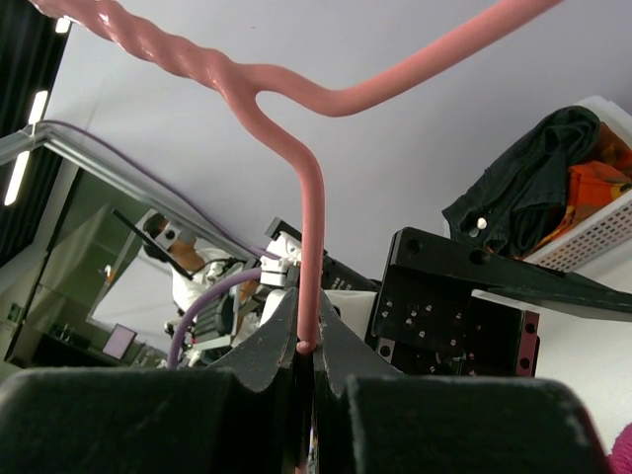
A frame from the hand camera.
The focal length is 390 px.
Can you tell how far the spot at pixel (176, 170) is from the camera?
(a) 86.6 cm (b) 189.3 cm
(a)
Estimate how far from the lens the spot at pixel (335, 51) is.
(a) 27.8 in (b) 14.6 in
(a)
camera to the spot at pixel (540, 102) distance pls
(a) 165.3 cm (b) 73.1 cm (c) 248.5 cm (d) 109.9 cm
(b)
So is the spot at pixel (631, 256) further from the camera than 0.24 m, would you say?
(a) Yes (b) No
(a)
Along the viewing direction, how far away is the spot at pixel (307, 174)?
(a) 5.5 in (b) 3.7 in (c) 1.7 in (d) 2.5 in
(b)
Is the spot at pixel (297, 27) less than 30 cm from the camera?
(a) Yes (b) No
(b)
